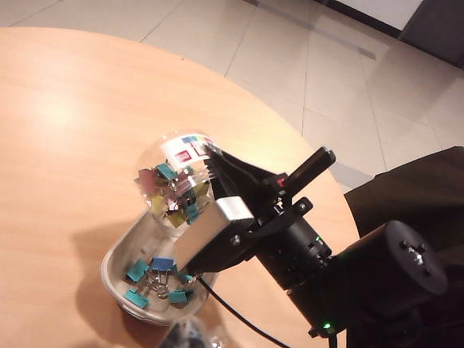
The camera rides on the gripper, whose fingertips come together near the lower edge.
gripper pushed 30 centimeters where it points... still short of the tray at pixel <112, 266>? Reply YES or NO.
NO

Distance of the jar at pixel <173, 179> from the gripper fingertips? A rough figure will do.
Roughly 25 centimeters.

Do we move right or left to line up with the tray at pixel <112, 266>?
left

